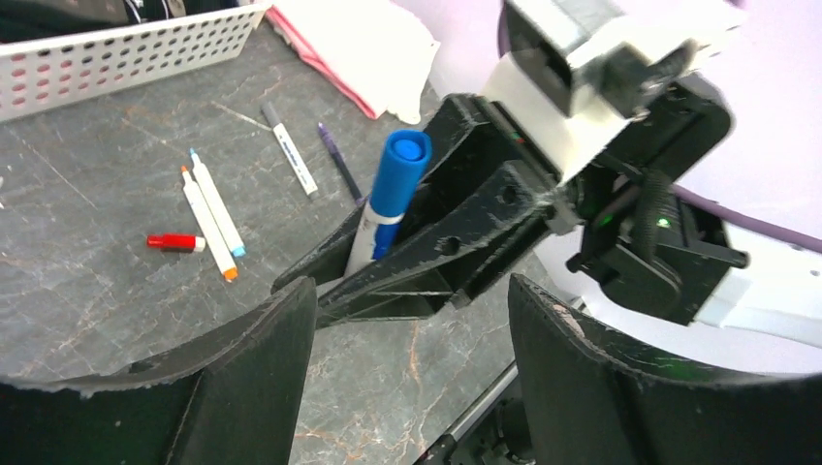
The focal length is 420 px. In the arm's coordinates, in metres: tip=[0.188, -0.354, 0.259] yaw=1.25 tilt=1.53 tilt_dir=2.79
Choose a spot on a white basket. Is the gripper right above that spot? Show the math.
White basket: pixel (64, 70)
Going straight down, the gripper lands at: (219, 418)
Gap right in the image ≈ -0.180 m
Gap up in the image ≈ 0.205 m
Image right, in the arm's axes = (cos(yaw), sin(yaw)) = (cos(1.25), sin(1.25)) = (0.315, 0.949)
Image up, in the arm's axes = (-sin(yaw), cos(yaw)) = (-0.949, 0.315)
Move = gap right · image right + gap up · image up = -0.180 · (0.315, 0.949) + 0.205 · (-0.949, 0.315) = (-0.251, -0.106) m
New position = tip + move = (0.188, -0.354) + (-0.251, -0.106) = (-0.063, -0.460) m
Length of the move = √((-0.251)² + (-0.106)²) = 0.272 m
Lined up (within 0.02 m)? 0.272 ≥ 0.02, so no
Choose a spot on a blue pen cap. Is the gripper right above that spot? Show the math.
Blue pen cap: pixel (406, 152)
Going straight down, the gripper lands at: (219, 418)
Gap right in the image ≈ -0.021 m (measured parallel to the ground, though from here the point appears right of the landing spot)
Gap up in the image ≈ 0.032 m
Image right, in the arm's axes = (cos(yaw), sin(yaw)) = (cos(1.25), sin(1.25)) = (0.315, 0.949)
Image up, in the arm's axes = (-sin(yaw), cos(yaw)) = (-0.949, 0.315)
Move = gap right · image right + gap up · image up = -0.021 · (0.315, 0.949) + 0.032 · (-0.949, 0.315) = (-0.037, -0.010) m
New position = tip + move = (0.188, -0.354) + (-0.037, -0.010) = (0.151, -0.364) m
Length of the move = √((-0.037)² + (-0.010)²) = 0.038 m
Lined up (within 0.02 m)? 0.038 ≥ 0.02, so no
